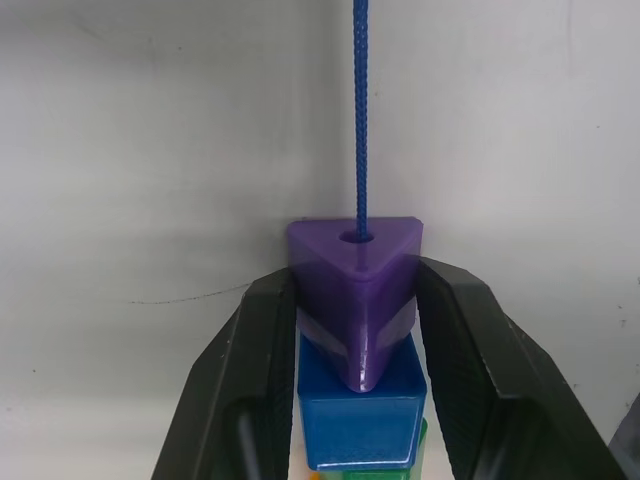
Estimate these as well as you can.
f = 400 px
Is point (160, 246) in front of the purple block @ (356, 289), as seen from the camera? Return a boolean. False
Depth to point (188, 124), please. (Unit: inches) 3.4 in.
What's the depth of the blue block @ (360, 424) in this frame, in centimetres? 9.2 cm.
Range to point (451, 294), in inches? 2.9 in.
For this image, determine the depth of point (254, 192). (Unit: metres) 0.093 m.
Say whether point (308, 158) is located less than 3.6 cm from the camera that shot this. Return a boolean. False
